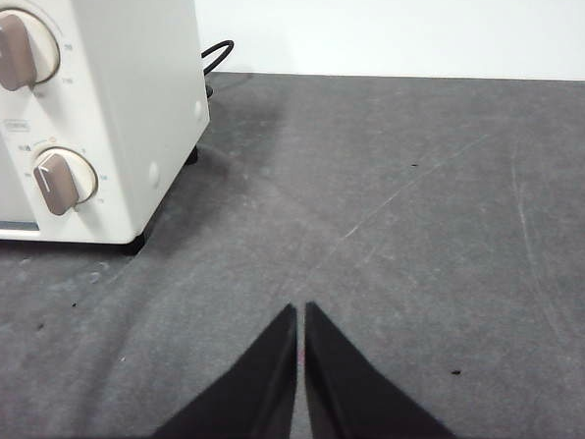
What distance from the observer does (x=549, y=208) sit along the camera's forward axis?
0.372 meters

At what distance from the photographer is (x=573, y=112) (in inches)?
21.58

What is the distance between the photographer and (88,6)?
22.8 centimetres

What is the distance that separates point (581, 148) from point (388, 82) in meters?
0.277

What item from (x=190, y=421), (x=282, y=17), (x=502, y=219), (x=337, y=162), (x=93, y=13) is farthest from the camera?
(x=282, y=17)

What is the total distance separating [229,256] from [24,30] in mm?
183

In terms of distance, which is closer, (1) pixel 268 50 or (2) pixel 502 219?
(2) pixel 502 219

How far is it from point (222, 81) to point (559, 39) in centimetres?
48.8

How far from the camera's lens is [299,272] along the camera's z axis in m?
0.311

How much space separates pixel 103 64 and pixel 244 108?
13.00 inches

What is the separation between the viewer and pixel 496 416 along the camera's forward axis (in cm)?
22.1

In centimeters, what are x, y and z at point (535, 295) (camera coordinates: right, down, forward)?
(15.9, 4.9, 29.0)

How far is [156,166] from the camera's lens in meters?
0.323

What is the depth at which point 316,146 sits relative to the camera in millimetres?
475

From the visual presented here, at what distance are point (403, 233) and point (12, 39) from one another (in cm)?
27.7

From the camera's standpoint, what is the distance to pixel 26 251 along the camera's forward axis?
33.1 cm

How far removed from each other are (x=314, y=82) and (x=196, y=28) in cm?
27.4

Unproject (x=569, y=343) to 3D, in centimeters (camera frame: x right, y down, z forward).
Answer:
(16.1, 7.2, 25.7)

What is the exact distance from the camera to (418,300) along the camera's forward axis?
28.7 centimetres

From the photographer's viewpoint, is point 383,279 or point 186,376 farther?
point 383,279

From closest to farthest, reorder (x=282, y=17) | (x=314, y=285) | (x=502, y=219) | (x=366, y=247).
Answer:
(x=314, y=285) → (x=366, y=247) → (x=502, y=219) → (x=282, y=17)

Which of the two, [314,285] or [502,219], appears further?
[502,219]

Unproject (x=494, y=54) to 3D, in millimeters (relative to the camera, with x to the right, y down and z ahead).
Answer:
(293, -240, 640)
